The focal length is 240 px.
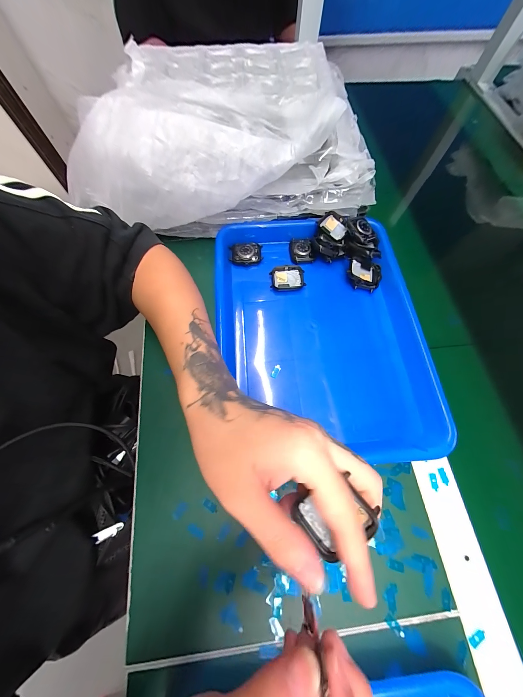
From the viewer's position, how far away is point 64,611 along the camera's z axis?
10.00 inches

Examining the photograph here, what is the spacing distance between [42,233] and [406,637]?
476 mm

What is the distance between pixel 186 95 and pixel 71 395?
393 millimetres

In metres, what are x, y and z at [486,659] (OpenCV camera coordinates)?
(0.194, 0.269, 0.208)

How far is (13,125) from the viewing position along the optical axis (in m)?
0.79

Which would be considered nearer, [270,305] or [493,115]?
[270,305]

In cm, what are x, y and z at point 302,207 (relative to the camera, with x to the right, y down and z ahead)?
(5.8, -20.1, 34.4)

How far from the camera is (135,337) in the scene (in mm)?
1042

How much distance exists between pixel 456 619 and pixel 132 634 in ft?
0.96

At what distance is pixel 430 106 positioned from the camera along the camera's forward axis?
0.65 m

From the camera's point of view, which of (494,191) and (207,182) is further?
(494,191)

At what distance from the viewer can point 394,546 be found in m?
0.24

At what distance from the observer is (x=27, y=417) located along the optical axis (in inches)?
9.80

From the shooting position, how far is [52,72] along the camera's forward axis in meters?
0.92

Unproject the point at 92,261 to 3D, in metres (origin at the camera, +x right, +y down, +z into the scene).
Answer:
(-0.163, -0.084, 0.232)

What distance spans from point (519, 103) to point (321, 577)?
888mm

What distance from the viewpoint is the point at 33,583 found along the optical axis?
23.7cm

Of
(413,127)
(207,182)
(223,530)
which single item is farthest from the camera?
(413,127)

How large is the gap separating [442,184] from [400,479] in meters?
0.91

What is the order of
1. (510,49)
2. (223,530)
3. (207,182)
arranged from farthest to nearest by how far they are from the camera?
1. (510,49)
2. (207,182)
3. (223,530)

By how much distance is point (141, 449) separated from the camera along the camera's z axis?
273 millimetres

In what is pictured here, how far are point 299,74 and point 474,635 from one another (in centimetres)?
70.0

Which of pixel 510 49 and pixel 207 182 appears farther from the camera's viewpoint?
pixel 510 49
